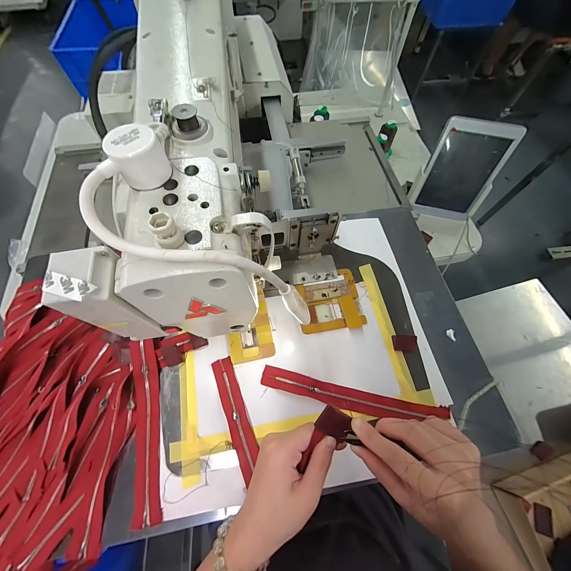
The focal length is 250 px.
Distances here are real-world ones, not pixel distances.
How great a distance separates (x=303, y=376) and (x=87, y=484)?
1.064ft

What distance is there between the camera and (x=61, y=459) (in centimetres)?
34.2

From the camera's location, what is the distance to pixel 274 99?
61.6 cm

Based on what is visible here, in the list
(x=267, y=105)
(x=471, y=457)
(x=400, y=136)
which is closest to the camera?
(x=471, y=457)

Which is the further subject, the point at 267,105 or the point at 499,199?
the point at 499,199

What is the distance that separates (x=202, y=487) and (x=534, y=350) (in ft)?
2.96

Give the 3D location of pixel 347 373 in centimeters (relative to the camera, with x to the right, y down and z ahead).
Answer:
(10.0, 14.2, 40.4)

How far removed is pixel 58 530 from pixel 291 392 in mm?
335

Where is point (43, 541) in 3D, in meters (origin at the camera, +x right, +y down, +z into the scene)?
(-0.298, 0.316, 0.308)

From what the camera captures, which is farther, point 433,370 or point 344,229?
point 344,229

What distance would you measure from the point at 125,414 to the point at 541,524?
87.5 cm

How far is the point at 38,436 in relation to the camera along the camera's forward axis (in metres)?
0.35

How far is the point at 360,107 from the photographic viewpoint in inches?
34.72

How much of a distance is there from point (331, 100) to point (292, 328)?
2.981 feet

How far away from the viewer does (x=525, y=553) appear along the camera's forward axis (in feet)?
1.67

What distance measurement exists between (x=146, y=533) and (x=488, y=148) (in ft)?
2.83

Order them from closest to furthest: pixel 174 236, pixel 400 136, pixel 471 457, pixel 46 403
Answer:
1. pixel 174 236
2. pixel 471 457
3. pixel 46 403
4. pixel 400 136

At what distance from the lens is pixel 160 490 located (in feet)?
1.09

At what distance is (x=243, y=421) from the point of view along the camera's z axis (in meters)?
0.37

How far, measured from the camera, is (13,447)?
351 mm

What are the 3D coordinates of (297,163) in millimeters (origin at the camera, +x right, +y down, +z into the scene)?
(22, -221, 453)

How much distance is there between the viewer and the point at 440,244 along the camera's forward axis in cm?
65.4
